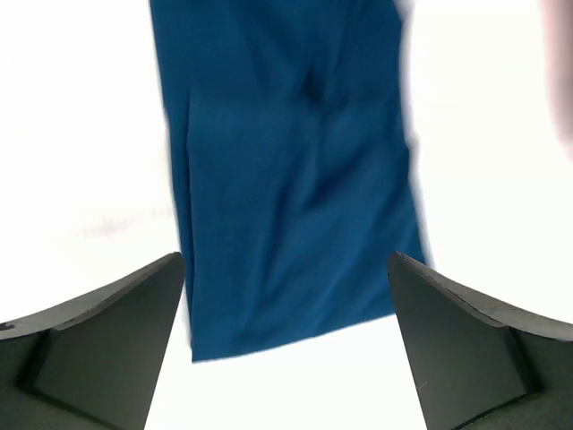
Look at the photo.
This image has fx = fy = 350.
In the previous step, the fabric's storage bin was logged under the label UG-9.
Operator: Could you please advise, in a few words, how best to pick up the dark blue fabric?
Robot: Pinch an edge and lift gently.
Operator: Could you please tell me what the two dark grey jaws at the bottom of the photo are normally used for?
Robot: They are normally used for grasping and holding objects.
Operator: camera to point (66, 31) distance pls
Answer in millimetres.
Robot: 248
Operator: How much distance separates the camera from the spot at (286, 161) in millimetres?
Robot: 273
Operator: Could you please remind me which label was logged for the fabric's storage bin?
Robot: The label was UG-9.
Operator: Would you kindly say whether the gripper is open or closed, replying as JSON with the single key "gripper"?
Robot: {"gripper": "open"}
